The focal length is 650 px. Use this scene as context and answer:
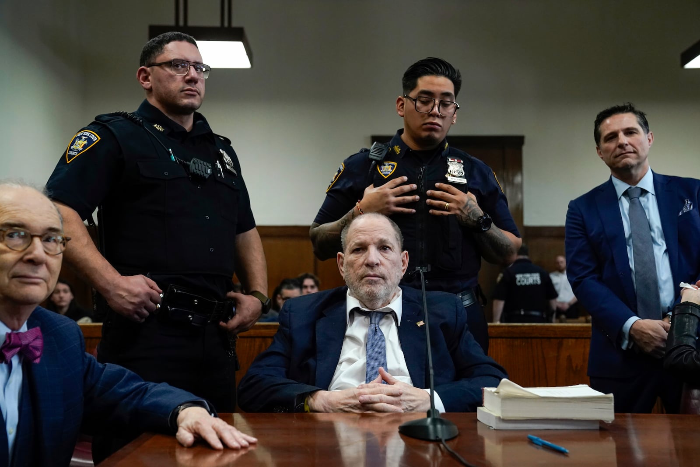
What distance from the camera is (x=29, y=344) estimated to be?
1.40m

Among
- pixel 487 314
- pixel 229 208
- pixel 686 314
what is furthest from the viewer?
pixel 487 314

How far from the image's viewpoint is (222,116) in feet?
28.7

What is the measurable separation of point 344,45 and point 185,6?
2.64 metres

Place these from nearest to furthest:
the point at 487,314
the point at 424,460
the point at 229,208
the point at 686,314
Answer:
1. the point at 424,460
2. the point at 686,314
3. the point at 229,208
4. the point at 487,314

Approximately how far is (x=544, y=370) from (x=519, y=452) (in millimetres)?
2235

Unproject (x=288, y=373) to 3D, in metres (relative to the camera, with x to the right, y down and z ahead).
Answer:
(-0.21, 0.47, 2.16)

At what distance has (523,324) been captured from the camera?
3.47 metres

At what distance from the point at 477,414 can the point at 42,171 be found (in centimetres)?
707

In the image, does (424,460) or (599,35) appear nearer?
(424,460)

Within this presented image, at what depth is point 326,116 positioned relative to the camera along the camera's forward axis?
28.8 ft

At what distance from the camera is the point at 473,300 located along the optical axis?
102 inches

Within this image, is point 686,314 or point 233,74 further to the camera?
point 233,74

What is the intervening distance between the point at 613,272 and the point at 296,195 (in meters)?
6.38

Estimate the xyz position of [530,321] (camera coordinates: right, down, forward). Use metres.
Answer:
(1.85, 0.90, 6.65)

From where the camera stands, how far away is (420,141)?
2.65m

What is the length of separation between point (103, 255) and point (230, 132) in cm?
670

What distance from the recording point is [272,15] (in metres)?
8.81

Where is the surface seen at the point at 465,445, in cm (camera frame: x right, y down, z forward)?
(24, 44, 134)

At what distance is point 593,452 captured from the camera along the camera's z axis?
129 centimetres

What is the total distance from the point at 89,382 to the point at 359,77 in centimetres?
768

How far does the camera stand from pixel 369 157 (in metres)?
2.71

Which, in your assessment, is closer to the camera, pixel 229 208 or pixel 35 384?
pixel 35 384
